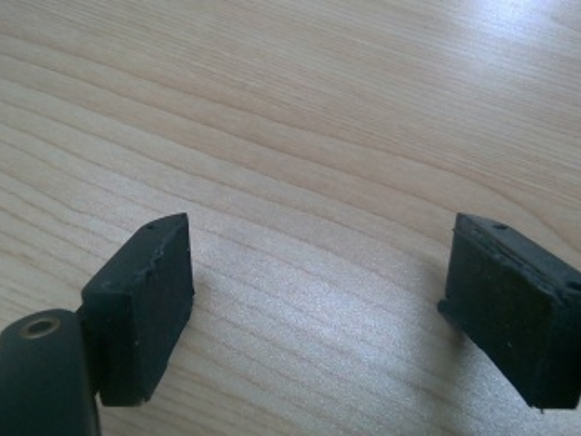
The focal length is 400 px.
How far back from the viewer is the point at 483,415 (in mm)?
95

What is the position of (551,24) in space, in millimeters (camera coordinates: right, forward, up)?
(108, 163, 80)

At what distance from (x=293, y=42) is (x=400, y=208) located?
0.271 feet

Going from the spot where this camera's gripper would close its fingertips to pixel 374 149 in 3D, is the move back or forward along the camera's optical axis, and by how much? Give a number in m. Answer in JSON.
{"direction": "forward", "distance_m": 0.019}

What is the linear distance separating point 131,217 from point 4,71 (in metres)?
0.088

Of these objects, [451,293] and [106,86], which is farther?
[106,86]

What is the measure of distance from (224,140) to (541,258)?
98mm

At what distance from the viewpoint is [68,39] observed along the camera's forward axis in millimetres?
159

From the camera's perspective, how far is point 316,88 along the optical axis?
0.477ft

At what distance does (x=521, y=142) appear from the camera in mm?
133

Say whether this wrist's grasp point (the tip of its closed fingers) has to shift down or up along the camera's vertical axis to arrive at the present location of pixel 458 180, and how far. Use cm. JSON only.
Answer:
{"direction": "up", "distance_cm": 1.8}

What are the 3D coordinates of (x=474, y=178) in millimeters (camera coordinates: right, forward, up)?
(59, 126, 12)

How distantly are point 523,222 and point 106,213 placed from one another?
0.127 meters

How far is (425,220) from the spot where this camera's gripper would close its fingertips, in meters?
0.034

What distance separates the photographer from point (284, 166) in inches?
5.07

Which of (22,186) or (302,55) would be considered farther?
(302,55)

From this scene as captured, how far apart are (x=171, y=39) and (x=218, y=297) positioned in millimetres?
110

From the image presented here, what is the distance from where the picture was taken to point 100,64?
15.1 centimetres

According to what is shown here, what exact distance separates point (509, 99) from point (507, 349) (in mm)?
106

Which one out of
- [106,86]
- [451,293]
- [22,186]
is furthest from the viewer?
[106,86]

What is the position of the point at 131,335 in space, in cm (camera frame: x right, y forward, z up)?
(-2.6, 6.4, -1.9)

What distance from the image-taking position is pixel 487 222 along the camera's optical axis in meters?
0.085

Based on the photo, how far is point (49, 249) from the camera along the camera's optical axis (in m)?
0.115

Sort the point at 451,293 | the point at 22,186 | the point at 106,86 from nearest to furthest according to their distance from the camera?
the point at 451,293
the point at 22,186
the point at 106,86

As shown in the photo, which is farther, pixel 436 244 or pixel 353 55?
pixel 353 55

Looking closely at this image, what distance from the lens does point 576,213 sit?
0.395 ft

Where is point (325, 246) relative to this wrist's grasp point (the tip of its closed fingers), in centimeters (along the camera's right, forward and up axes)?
(0.3, 0.3, -0.2)
